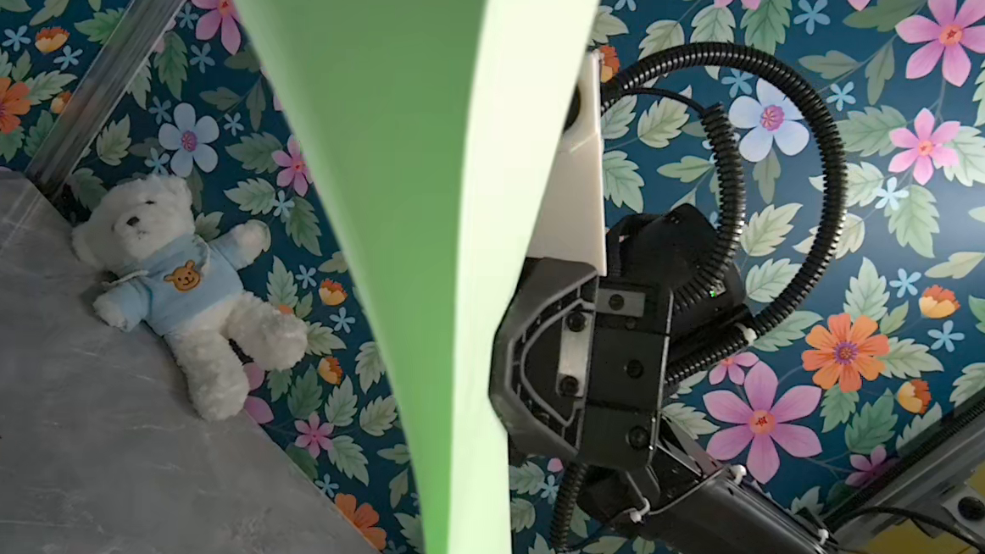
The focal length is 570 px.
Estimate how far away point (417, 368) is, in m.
0.072
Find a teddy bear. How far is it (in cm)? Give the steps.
Position in the image: (174, 287)
Edge pixels: (105, 196), (283, 369)
Span in pixels = sqrt((283 - 105)^2 + (369 - 196)^2) = 248 px
Physical span ≈ 30.0 cm
Distance = focal length * physical span / span in pixels = 570 * 30.0 / 248 = 69.0 cm
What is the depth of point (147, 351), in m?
0.696
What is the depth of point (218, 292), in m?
0.726
